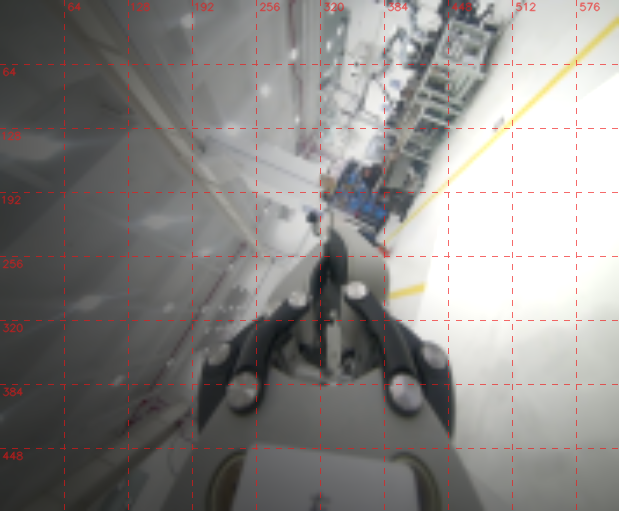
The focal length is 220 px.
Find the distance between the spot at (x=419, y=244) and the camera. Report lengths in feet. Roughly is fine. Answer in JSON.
{"answer_ft": 9}

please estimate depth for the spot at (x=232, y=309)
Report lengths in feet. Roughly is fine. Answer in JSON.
{"answer_ft": 22}

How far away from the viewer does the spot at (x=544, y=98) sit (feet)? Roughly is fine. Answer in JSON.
{"answer_ft": 5}

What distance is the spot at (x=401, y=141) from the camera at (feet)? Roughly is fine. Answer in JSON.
{"answer_ft": 12}

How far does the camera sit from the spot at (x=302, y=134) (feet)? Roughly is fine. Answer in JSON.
{"answer_ft": 22}

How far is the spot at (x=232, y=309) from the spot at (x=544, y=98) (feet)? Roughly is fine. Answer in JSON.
{"answer_ft": 25}

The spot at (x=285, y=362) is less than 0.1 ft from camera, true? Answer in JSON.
{"answer": false}

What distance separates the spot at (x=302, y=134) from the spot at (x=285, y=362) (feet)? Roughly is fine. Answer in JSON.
{"answer_ft": 25}

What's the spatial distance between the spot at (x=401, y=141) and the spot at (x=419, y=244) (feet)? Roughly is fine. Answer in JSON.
{"answer_ft": 7}

